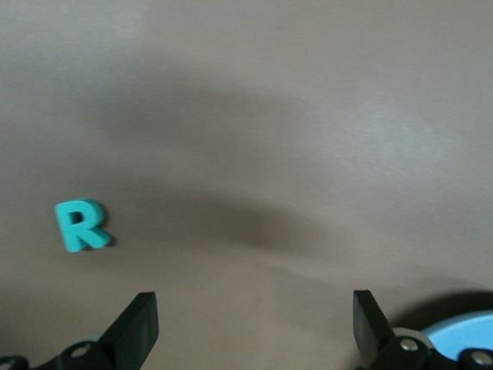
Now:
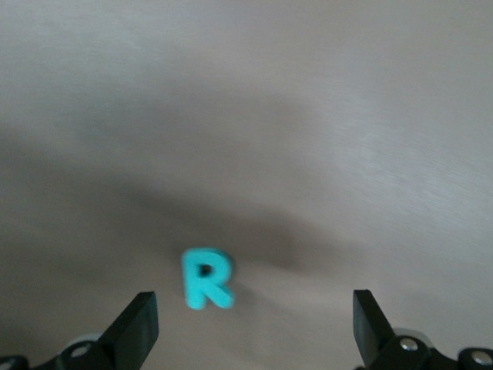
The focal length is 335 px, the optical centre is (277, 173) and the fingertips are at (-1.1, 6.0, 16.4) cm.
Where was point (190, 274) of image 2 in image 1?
[65, 221]
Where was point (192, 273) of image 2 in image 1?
[66, 220]
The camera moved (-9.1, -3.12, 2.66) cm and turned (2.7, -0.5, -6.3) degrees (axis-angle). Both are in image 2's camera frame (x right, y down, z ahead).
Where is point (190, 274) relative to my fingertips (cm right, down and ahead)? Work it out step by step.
Match in image 1: (65, 221)
Lens distortion: small
Without the rotation = (65, 221) rotated by (-2.7, 0.5, 6.3) degrees = (63, 213)
Disparity in x = 63 - 190 = -127 px
Pixels from centre = 63 - 277 = -214 px
Depth = (focal length × move right - pixels from centre × move ahead) / disparity = (335 × (-9.1) - (-214) × 2.66) / (-127) = (-3048.5 - (-569.24)) / (-127) = -2479.26 / (-127) = 19.5 cm
Right of the camera = (x - centre x) × depth / focal length = (190 - 277) × 19.5 / 335 = -5.1 cm
Down from the camera = (y - centre y) × depth / focal length = (274 - 173) × 19.5 / 335 = 5.9 cm
From the fingertips = (right, down, depth) - fingertips = (-5.1, 5.9, 19.5) - (-1.1, 6.0, 16.4) = (-4.0, -0.1, 3.1) cm
Between the fingers? no
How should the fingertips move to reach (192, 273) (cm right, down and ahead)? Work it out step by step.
Match in image 1: (66, 220)
Lens distortion: small
Without the rotation = (66, 220) rotated by (-2.7, 0.5, 6.3) degrees = (64, 212)
Disparity in x = 64 - 192 = -128 px
Pixels from centre = 64 - 277 = -213 px
Depth = (focal length × move right - pixels from centre × move ahead) / disparity = (335 × (-9.1) - (-213) × 2.66) / (-128) = (-3048.5 - (-566.58)) / (-128) = -2481.92 / (-128) = 19.4 cm
Right of the camera = (x - centre x) × depth / focal length = (192 - 277) × 19.4 / 335 = -4.9 cm
Down from the camera = (y - centre y) × depth / focal length = (273 - 173) × 19.4 / 335 = 5.8 cm
From the fingertips = (right, down, depth) - fingertips = (-4.9, 5.8, 19.4) - (-1.1, 6.0, 16.4) = (-3.8, -0.2, 3.0) cm
Between the fingers? no
